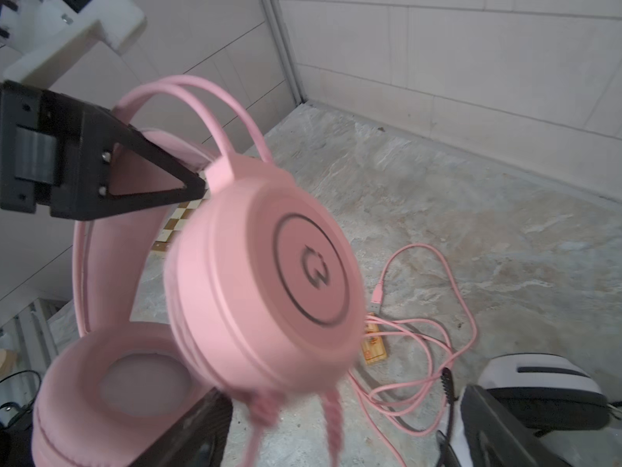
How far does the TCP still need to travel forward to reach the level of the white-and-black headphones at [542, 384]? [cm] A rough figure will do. 8
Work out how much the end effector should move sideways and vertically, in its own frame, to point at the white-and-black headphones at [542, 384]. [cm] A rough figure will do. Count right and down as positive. (+17, +10)
